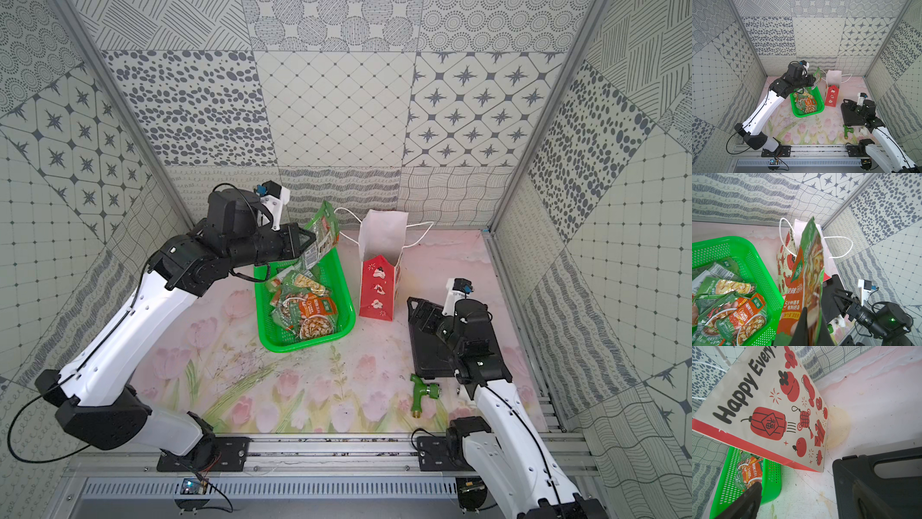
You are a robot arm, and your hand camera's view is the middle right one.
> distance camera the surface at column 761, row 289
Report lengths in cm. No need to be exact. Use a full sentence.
The surface at column 761, row 289 lies at roughly 42 cm from the camera.
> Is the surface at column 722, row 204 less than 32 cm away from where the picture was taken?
no
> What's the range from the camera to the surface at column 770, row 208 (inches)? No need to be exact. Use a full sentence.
In camera coordinates, the surface at column 770, row 208 has a depth of 20 in.
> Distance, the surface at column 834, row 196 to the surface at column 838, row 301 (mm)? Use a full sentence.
The direct distance between the surface at column 834, row 196 and the surface at column 838, row 301 works out to 578 mm.
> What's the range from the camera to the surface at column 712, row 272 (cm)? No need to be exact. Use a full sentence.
The z-distance from the camera to the surface at column 712, row 272 is 33 cm.
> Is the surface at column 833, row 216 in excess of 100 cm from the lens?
no
